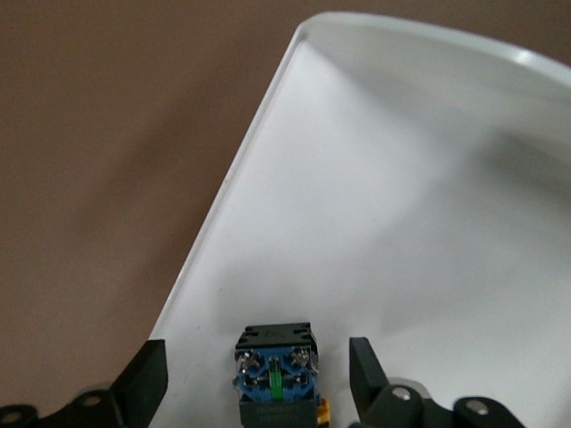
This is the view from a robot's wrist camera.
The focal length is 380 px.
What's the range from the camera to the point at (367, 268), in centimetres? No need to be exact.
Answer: The camera is 20 centimetres from the point at (367, 268).
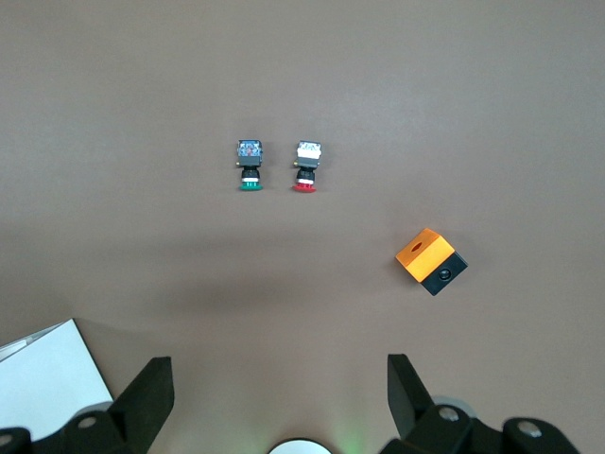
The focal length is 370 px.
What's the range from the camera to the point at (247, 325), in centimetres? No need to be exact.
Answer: The camera is 65 centimetres from the point at (247, 325).
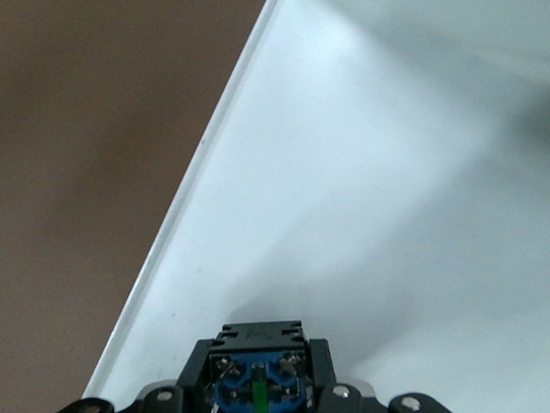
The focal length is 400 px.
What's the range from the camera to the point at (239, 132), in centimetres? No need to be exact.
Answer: The camera is 18 centimetres from the point at (239, 132).
